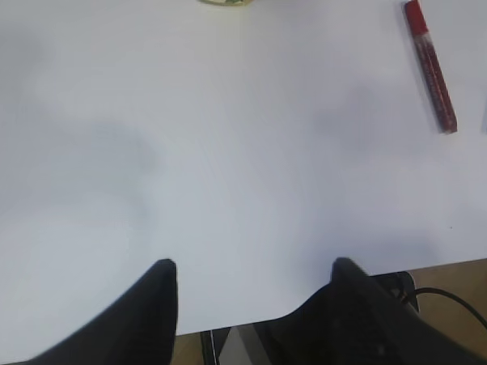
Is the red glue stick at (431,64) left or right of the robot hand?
Right.
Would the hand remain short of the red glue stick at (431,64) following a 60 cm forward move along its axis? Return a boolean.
False
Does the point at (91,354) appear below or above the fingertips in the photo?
Below.
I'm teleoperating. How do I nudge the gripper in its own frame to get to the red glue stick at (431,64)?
Right by 17.0 cm, up by 4.0 cm, forward by 29.5 cm.
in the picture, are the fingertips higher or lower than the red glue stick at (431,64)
Lower.
